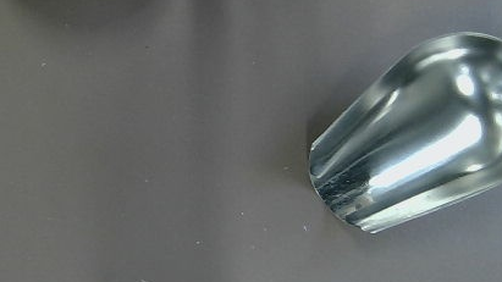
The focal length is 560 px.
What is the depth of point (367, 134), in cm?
36.5
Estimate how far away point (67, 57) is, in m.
0.415
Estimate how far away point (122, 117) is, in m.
0.407
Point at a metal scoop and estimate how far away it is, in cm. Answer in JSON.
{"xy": [453, 121], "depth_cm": 35.5}
